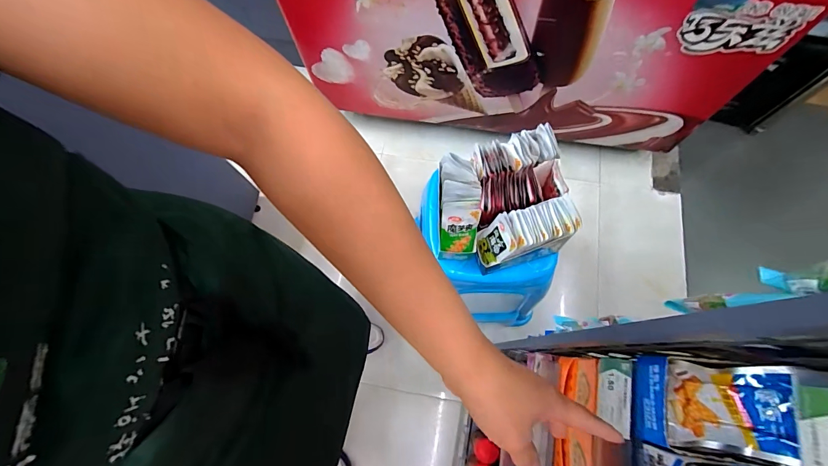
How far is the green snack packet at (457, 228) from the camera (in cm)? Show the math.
Opposite edges: (460, 201), (460, 255)
Actual span ≈ 10.2 cm
Span in the image = 255 − 201 = 54 px
Focal length ≈ 370 px
Depth = focal length × actual span ÷ span in the image = 370 × 10.2 ÷ 54 = 69.9 cm
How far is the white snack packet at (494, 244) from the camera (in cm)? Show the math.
Opposite edges: (499, 214), (498, 265)
Actual span ≈ 9.6 cm
Span in the image = √((499 − 498)² + (265 − 214)²) = 51 px
Depth = focal length × actual span ÷ span in the image = 370 × 9.6 ÷ 51 = 69.6 cm
